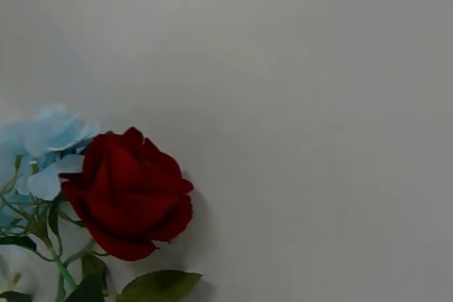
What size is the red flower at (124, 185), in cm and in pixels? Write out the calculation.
True span ≈ 8.7 cm
Opposite edges: (93, 140), (163, 240)
Span in pixels = √((163 - 93)² + (240 - 140)²) = 122 px
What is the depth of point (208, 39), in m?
0.329
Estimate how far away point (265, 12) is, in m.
0.307
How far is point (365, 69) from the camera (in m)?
0.265
